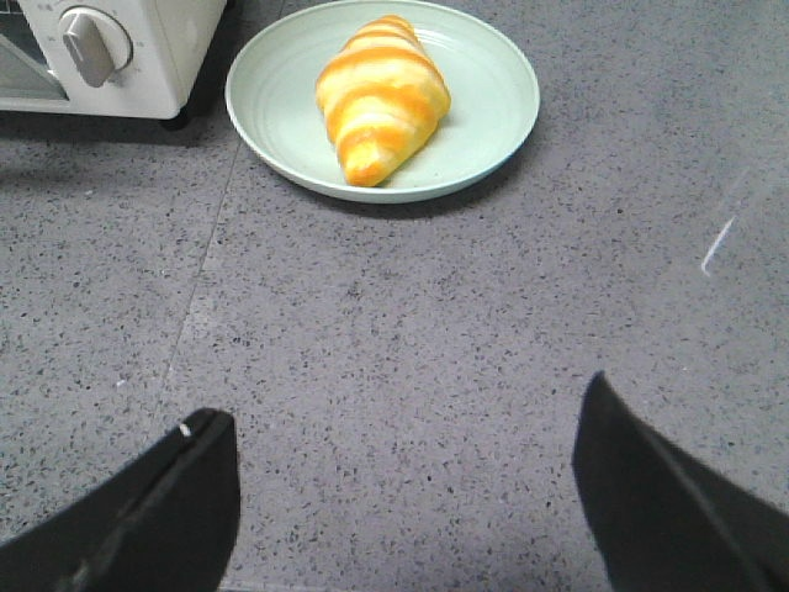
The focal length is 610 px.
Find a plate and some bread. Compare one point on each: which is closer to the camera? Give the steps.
Plate: pixel (488, 74), depth ≈ 42.0 cm
Bread: pixel (382, 95), depth ≈ 35.4 cm
Comparison: 35.4 < 42.0
Answer: bread
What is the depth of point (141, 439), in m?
0.275
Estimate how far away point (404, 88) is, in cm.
35.7
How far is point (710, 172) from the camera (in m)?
0.386
